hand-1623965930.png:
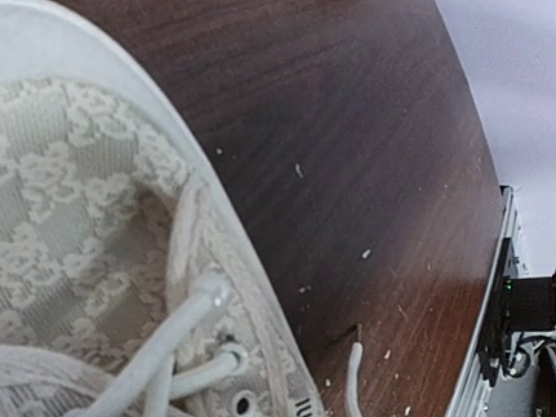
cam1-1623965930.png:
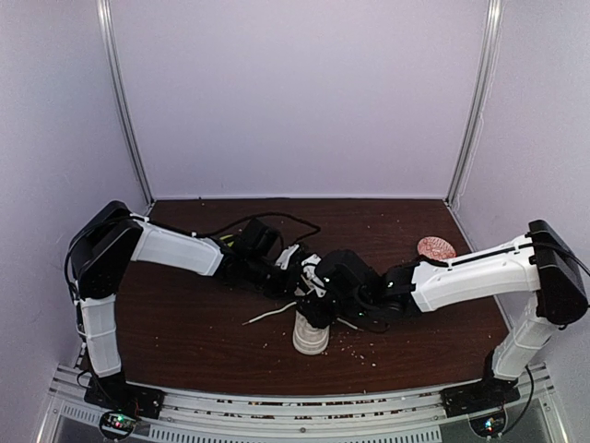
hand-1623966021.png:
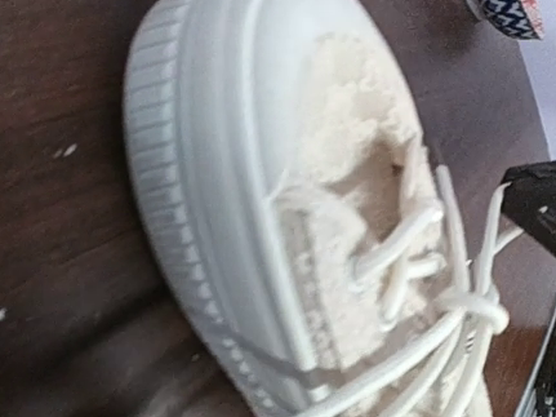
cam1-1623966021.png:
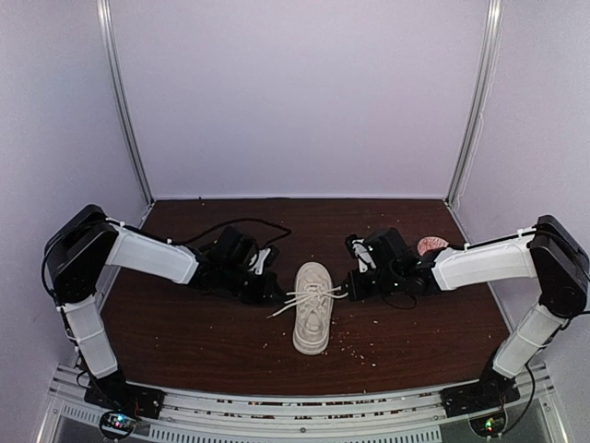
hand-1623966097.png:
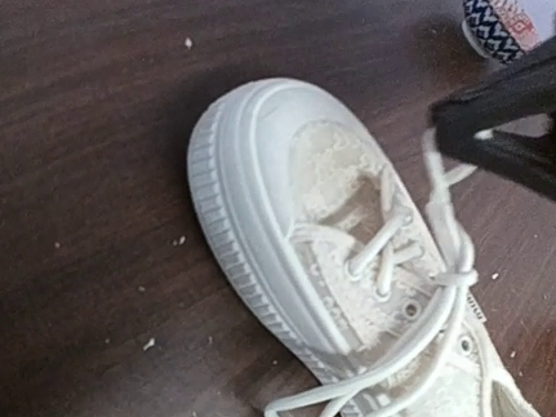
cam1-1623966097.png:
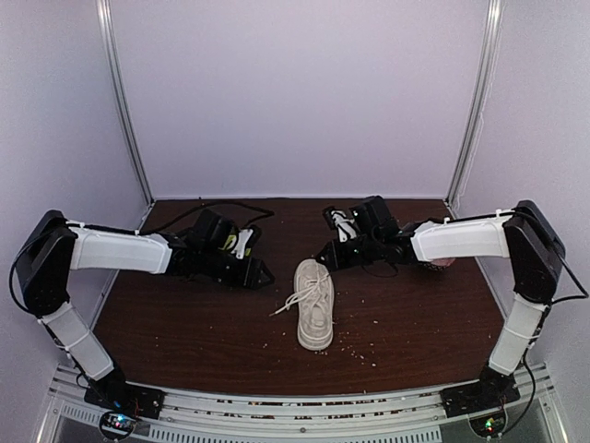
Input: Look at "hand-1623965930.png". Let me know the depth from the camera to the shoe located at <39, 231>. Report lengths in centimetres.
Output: Somewhere near 7.9 cm.
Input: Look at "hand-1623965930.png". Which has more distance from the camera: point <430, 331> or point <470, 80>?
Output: Point <470, 80> is deeper.
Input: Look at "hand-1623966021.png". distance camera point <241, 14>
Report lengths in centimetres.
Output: Close to 9.1 cm.
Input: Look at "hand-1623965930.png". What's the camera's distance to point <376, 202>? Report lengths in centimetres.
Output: It's roughly 25.9 cm from the lens.
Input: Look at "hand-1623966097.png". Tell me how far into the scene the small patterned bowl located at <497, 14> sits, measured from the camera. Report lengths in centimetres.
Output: It's 35.6 cm away.
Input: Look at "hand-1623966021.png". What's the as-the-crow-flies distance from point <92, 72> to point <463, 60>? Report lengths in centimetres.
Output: 29.9 cm
